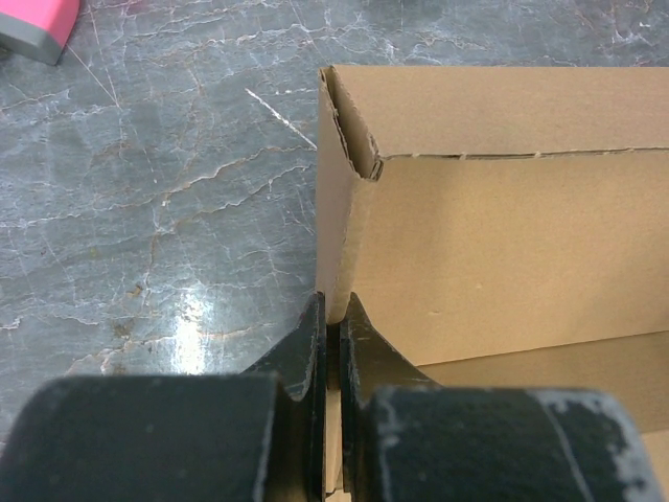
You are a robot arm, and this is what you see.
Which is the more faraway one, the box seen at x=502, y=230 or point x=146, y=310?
point x=146, y=310
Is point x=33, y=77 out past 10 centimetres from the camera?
Yes.
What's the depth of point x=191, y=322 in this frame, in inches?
9.3
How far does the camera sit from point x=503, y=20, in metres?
0.292
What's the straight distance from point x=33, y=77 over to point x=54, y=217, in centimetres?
8.3
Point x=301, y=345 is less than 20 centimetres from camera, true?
Yes.
